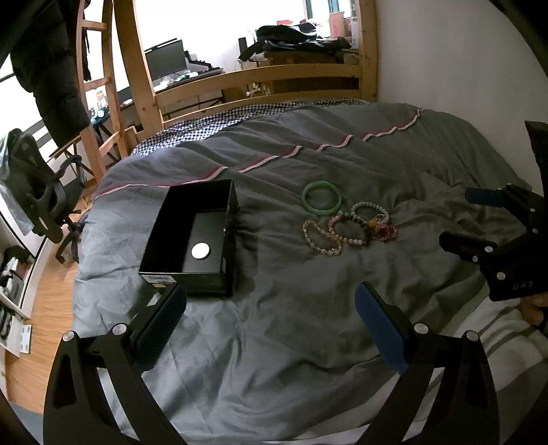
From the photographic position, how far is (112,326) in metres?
0.196

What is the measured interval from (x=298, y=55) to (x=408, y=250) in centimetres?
97.5

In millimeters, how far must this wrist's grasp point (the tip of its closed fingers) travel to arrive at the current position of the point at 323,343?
129

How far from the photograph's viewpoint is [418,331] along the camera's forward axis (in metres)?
0.062

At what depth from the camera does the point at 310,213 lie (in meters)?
0.360

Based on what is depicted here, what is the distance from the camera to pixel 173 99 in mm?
718

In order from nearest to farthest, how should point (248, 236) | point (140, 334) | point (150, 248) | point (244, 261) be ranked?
point (140, 334) → point (150, 248) → point (244, 261) → point (248, 236)

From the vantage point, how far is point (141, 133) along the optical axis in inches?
30.25

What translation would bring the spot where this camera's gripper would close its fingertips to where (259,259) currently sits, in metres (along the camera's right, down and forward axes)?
(-0.019, 0.012, 0.175)

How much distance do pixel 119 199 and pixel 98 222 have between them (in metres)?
0.073

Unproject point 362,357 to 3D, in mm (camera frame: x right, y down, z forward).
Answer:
(99, 141, 183)

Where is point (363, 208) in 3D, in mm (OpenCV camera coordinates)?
(166, -35, 359)

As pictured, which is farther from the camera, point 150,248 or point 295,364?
point 150,248

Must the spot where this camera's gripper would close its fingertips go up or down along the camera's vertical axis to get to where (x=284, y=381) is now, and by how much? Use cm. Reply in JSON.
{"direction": "down", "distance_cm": 12.5}

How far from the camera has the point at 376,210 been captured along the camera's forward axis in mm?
353

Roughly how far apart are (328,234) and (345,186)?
4.71 inches

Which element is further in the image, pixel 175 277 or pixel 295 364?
pixel 175 277

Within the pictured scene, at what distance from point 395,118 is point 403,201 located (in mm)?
401

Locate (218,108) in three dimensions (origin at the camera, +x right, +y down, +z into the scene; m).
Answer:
(-0.238, -0.531, 0.815)

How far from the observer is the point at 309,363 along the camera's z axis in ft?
0.617

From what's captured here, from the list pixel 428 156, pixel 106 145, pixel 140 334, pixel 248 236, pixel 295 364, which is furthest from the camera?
pixel 106 145

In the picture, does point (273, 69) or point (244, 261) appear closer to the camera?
point (244, 261)

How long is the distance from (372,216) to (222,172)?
0.313m

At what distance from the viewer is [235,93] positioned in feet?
5.259

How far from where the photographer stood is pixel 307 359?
189 mm

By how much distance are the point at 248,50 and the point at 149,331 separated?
1252 millimetres

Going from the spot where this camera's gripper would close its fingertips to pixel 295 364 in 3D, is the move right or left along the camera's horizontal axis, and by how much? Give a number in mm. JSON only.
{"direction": "right", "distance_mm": 24}
